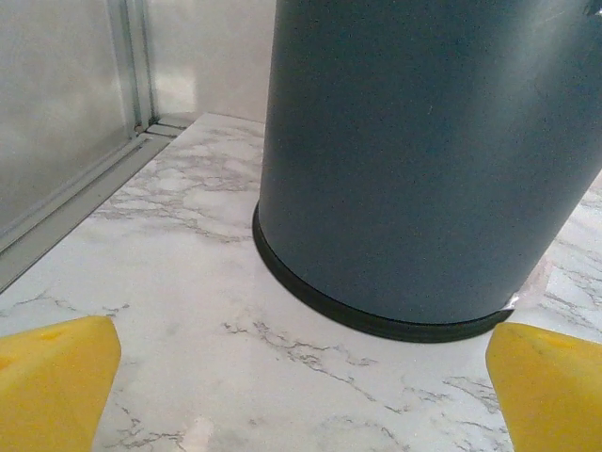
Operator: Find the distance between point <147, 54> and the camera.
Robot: About 462 mm.
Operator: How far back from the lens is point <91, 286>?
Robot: About 244 mm.
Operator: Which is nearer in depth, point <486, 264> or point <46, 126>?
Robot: Point <486, 264>, I think.
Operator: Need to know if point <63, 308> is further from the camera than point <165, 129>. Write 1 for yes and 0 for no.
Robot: 0
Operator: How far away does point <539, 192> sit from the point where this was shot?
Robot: Maybe 182 mm.
